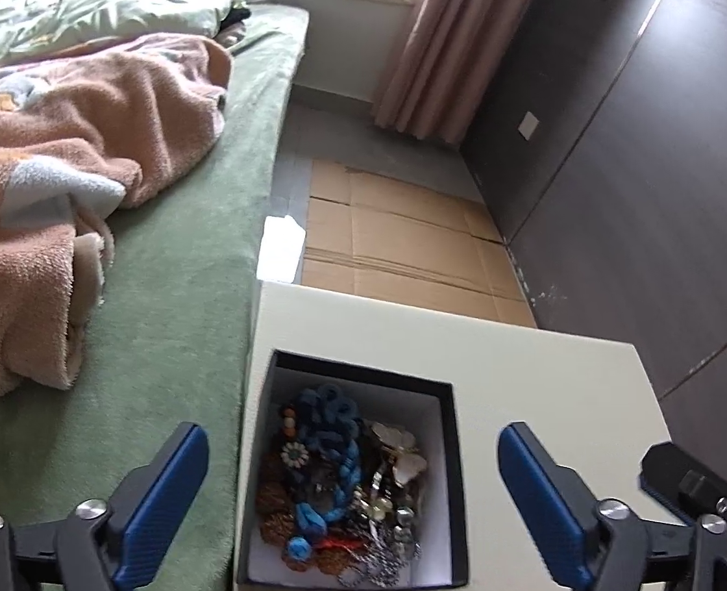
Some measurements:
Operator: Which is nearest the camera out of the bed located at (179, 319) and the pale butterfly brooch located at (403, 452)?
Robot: The pale butterfly brooch is closer.
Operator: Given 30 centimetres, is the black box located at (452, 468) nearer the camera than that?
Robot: yes
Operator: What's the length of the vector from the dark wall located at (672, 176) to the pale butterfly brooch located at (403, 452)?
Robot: 90.2 centimetres
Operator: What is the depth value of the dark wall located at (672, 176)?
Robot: About 67.8 centimetres.
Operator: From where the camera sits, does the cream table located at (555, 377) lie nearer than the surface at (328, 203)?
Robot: yes
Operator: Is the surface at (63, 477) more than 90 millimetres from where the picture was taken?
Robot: yes
